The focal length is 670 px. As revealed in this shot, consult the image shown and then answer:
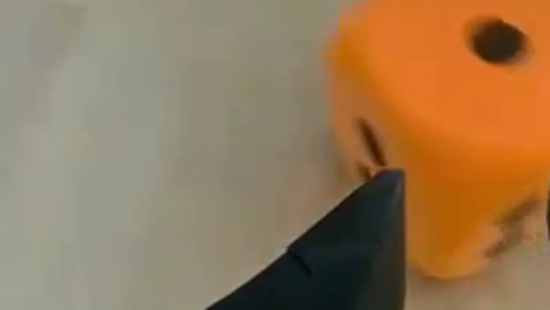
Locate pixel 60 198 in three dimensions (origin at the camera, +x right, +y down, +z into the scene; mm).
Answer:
(-69, 13, 241)

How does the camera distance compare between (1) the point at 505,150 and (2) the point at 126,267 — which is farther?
(2) the point at 126,267

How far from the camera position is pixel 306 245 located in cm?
7.9

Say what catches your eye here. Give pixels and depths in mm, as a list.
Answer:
- die (489,107): 179 mm

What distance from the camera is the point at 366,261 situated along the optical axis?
0.07m

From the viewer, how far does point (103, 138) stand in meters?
0.26

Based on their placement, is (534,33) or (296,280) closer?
(296,280)

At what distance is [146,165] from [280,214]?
0.05 meters

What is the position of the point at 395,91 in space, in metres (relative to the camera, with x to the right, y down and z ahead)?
(0.033, -0.018, 0.182)

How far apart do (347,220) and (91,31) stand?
220mm

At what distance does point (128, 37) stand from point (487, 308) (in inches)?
6.91

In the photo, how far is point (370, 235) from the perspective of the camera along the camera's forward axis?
0.262 feet

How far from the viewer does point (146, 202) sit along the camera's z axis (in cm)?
24.4

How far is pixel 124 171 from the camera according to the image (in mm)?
250

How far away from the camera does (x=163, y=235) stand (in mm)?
237

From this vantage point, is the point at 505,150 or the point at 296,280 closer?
the point at 296,280

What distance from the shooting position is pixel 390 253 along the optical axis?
3.21 inches

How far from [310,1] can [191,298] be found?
150mm
